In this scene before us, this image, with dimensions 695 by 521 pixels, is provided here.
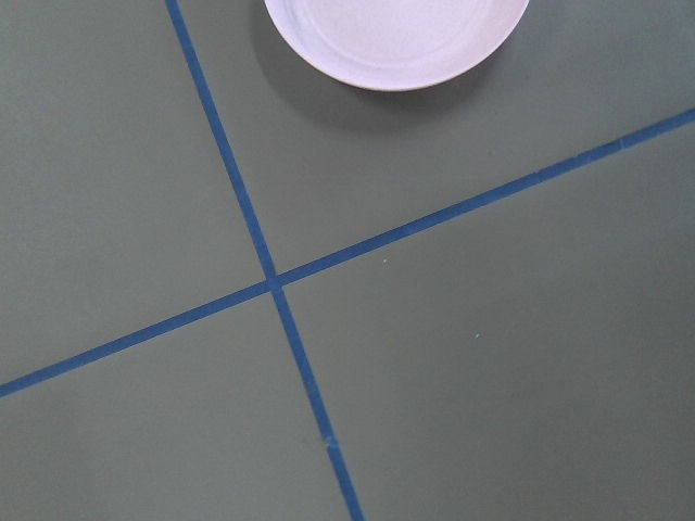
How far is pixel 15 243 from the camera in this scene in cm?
43.9

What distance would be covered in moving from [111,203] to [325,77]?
0.703 ft

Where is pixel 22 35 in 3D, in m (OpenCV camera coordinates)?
(-0.298, -0.209, 0.458)

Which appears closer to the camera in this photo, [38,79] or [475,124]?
[475,124]

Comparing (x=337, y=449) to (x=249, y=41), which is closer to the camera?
(x=337, y=449)

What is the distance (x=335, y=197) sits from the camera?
0.424 m

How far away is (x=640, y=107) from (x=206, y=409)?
17.11 inches

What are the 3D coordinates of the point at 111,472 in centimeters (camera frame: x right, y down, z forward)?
(-19.4, 17.2, 41.3)

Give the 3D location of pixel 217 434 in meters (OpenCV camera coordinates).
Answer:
(-0.106, 0.139, 0.411)

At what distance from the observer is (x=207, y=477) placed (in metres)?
0.408

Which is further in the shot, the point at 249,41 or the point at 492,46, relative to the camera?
the point at 249,41

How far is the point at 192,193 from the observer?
433 mm

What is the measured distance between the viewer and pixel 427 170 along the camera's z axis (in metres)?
0.421

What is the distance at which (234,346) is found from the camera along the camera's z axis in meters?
0.418

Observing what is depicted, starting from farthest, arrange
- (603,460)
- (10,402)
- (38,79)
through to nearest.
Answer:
(38,79) > (10,402) > (603,460)

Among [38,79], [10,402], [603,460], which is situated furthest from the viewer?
[38,79]

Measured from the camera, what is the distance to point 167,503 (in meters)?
0.408

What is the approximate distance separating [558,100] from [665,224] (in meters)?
0.132

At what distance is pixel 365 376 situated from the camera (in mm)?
408

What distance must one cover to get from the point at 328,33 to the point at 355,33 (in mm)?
23

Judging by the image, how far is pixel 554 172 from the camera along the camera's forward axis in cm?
41.5

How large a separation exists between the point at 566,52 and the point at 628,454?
1.079 ft

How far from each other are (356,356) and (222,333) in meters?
0.113
